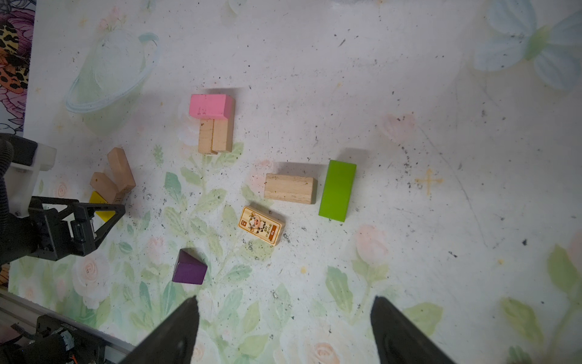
[request] Tell me the distance from the viewpoint to the purple roof block near (188, 269).
a) 296 mm b) 63 mm c) 640 mm d) 136 mm
[reply] a) 296 mm
[request] Where do I need to move, side to side and up and down, to be pointing at the green block near (340, 171)?
a) 63 mm left / 6 mm up b) 63 mm right / 6 mm up
[reply] b) 63 mm right / 6 mm up
[request] As viewed from the wrist camera, by how much is the pink block near (209, 106) above or below the gripper's line?
a) 60 mm up b) 60 mm down
[reply] a) 60 mm up
[request] Does the short tan block near (292, 188) lie left or right of the jaws?
a) left b) right
[reply] b) right
